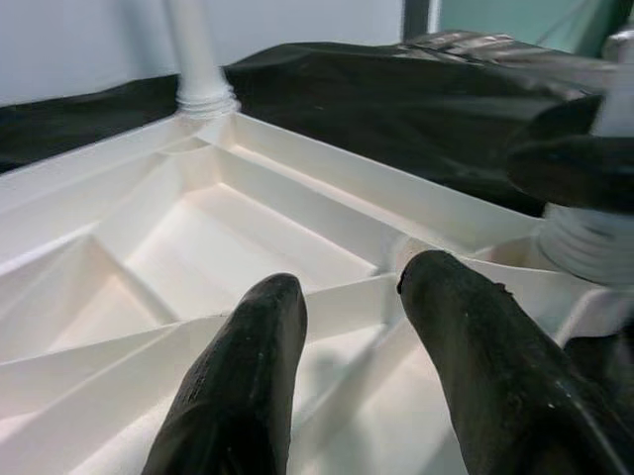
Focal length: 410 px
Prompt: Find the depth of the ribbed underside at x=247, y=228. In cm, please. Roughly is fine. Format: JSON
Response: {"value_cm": 25}

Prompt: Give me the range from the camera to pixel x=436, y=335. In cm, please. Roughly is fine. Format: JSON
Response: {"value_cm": 8}

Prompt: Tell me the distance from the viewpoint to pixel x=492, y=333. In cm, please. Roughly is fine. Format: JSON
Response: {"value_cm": 6}

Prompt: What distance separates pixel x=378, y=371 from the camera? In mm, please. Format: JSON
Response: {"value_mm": 151}

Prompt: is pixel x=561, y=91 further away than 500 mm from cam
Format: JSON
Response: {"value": false}

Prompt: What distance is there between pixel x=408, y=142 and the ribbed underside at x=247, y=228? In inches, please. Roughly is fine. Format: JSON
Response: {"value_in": 6}

